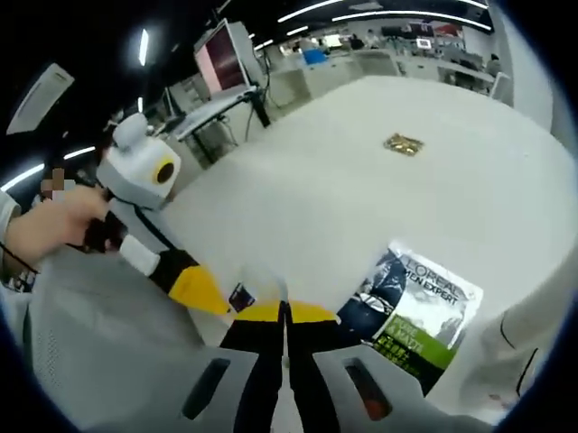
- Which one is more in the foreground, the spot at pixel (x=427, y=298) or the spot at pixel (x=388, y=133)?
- The spot at pixel (x=427, y=298)
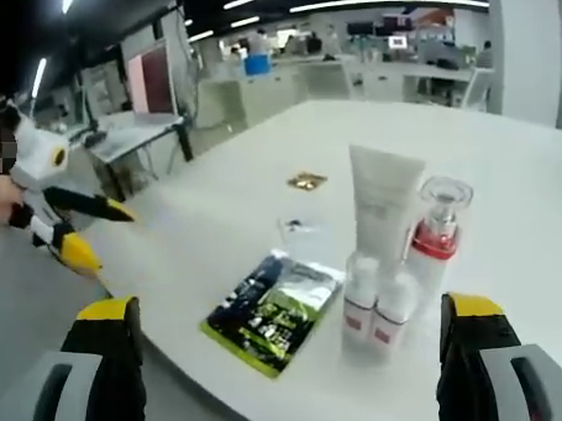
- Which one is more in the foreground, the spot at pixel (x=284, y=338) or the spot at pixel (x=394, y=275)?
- The spot at pixel (x=394, y=275)
